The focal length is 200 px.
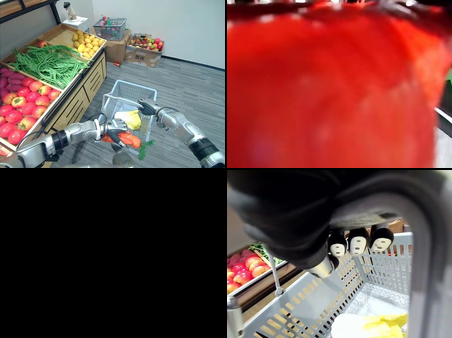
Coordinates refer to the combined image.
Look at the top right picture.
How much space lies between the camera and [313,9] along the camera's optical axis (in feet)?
0.201

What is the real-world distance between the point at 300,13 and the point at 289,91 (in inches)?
1.01

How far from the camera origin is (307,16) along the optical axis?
2.25 inches

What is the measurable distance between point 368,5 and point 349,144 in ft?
0.146

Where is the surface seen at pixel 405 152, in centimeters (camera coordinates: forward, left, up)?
(5.8, -1.6, -1.7)

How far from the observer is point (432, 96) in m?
0.069

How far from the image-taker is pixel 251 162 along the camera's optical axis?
0.036 metres

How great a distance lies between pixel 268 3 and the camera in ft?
0.209

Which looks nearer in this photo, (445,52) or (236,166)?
(236,166)

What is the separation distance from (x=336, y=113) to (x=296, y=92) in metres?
0.011

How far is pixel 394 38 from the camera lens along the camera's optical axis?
0.061 metres

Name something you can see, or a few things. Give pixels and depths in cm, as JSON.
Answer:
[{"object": "carrot", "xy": [261, 117], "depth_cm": 4.3}]

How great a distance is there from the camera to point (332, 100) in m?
0.048

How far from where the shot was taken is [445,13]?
7.8 centimetres

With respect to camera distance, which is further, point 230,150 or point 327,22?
point 327,22

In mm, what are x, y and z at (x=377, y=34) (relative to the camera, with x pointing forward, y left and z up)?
(59, -11, 14)
